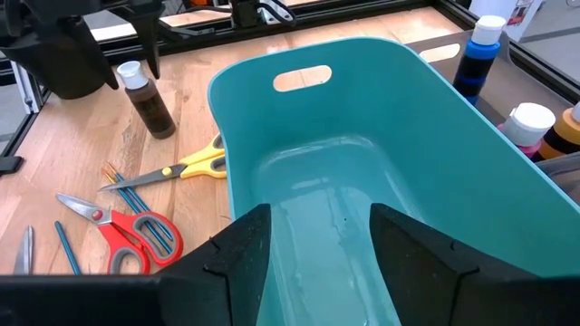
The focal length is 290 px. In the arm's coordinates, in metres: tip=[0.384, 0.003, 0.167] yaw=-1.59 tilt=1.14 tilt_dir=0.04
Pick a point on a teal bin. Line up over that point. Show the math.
Teal bin: at (454, 172)
Where the gripper would land: below the image
Offset right in the image ≈ 0.108 m
Offset up in the image ≈ 0.096 m
Image right, in the arm's axes = (cos(yaw), sin(yaw)) = (cos(-1.59), sin(-1.59)) = (-0.019, -1.000)
Image up, in the arm's axes = (-sin(yaw), cos(yaw)) = (1.000, -0.019)
Move = offset right × image right + offset up × image up = 0.108 × (-0.019, -1.000) + 0.096 × (1.000, -0.019) = (0.094, -0.110) m
New position = tip + move = (0.384, 0.003) + (0.094, -0.110) = (0.478, -0.107) m
Distance to move = √(0.094² + (-0.110)²) = 0.145 m
Already lined up (within 0.02 m)? 0.145 ≥ 0.02, so no
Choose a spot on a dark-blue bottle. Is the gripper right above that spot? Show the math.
Dark-blue bottle: at (477, 55)
Where the gripper would land: below the image
Offset right in the image ≈ 0.192 m
Offset up in the image ≈ 0.259 m
Image right, in the arm's axes = (cos(yaw), sin(yaw)) = (cos(-1.59), sin(-1.59)) = (-0.019, -1.000)
Image up, in the arm's axes = (-sin(yaw), cos(yaw)) = (1.000, -0.019)
Move = offset right × image right + offset up × image up = 0.192 × (-0.019, -1.000) + 0.259 × (1.000, -0.019) = (0.255, -0.197) m
New position = tip + move = (0.384, 0.003) + (0.255, -0.197) = (0.639, -0.194) m
Distance to move = √(0.255² + (-0.197)²) = 0.322 m
Lined up (within 0.02 m)? 0.322 ≥ 0.02, so no
